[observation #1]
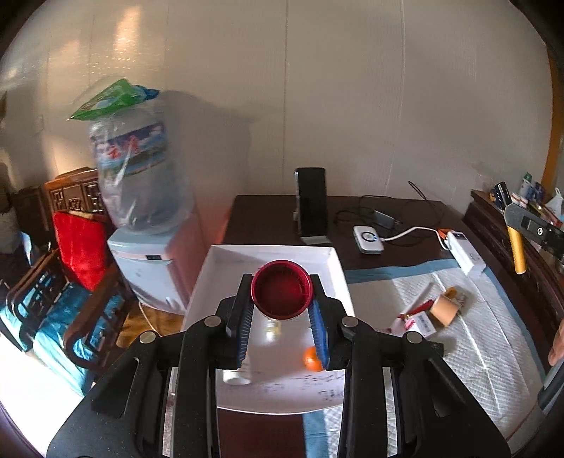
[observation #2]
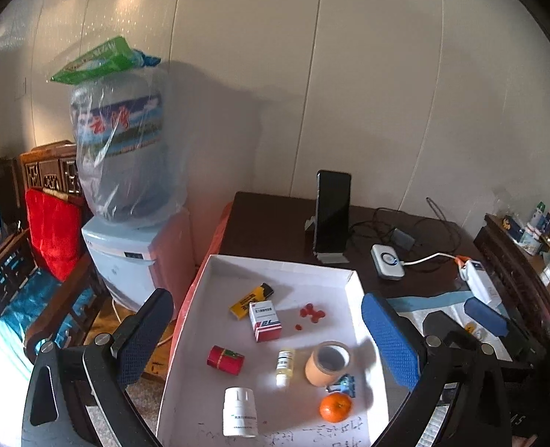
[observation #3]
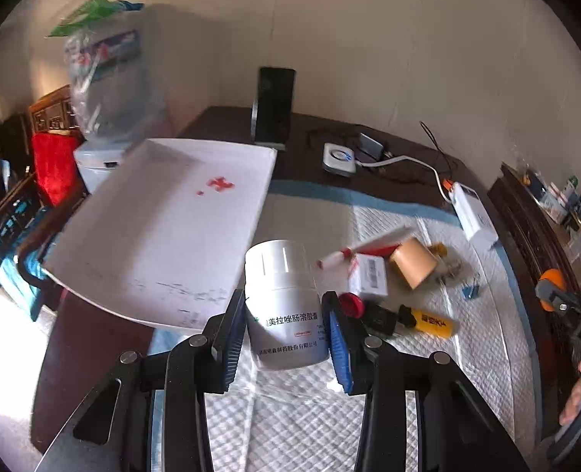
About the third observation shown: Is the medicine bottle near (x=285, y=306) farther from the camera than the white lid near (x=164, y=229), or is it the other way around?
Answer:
the white lid
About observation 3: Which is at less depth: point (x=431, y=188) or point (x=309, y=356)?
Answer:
point (x=309, y=356)
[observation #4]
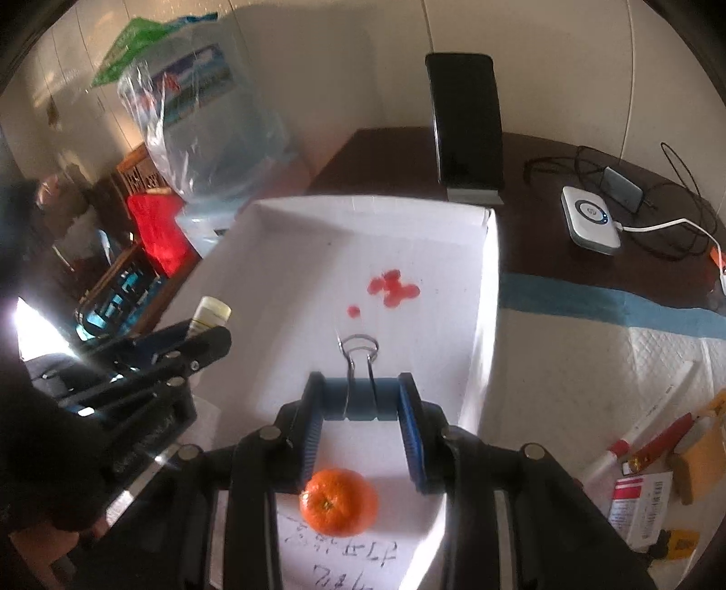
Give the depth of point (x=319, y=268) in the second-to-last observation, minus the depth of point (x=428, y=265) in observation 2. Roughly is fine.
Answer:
-8 inches
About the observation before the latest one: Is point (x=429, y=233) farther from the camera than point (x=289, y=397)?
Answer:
yes
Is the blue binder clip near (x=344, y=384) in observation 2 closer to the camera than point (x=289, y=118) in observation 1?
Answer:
yes
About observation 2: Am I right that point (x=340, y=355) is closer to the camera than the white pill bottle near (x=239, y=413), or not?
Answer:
no
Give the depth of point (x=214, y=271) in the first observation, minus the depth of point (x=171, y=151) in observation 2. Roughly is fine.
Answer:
-4 inches
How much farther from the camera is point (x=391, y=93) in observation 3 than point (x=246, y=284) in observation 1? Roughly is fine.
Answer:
18 inches
